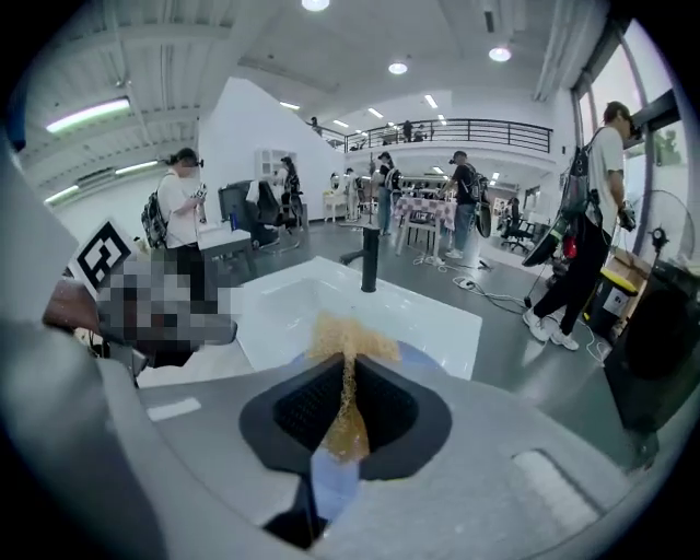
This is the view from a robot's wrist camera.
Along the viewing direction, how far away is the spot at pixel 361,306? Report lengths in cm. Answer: It's 43.7 cm away.
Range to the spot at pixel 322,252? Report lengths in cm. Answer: I'd say 222.2 cm.
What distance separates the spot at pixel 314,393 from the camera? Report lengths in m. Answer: Looks like 0.070 m.
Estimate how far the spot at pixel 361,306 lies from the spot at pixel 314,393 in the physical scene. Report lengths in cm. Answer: I'd say 37.1 cm.
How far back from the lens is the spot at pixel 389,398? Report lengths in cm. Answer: The camera is 6.7 cm from the spot at pixel 389,398.
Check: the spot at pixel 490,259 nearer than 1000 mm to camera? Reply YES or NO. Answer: NO
